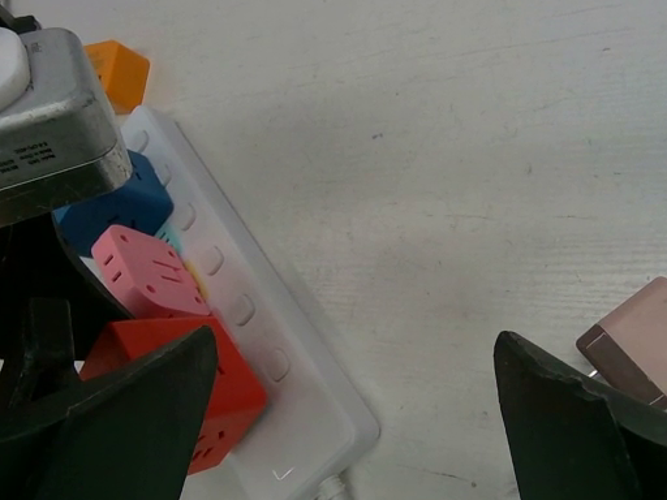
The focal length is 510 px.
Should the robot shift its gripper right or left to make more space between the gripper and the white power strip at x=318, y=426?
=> right
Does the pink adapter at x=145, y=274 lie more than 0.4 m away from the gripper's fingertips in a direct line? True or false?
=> false
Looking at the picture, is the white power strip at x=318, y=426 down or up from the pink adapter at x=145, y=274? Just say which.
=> down
